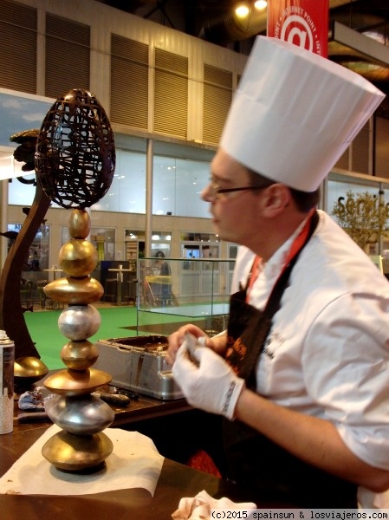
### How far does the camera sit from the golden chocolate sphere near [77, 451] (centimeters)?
roughly 185.4 centimeters

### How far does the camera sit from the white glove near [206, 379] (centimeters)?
roughly 156.0 centimeters

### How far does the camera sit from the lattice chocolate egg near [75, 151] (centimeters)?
roughly 189.9 centimeters

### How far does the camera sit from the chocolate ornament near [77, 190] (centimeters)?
roughly 193.3 centimeters

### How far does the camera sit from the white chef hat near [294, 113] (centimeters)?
roughly 165.9 centimeters

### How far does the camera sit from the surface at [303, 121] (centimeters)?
roughly 165.2 centimeters

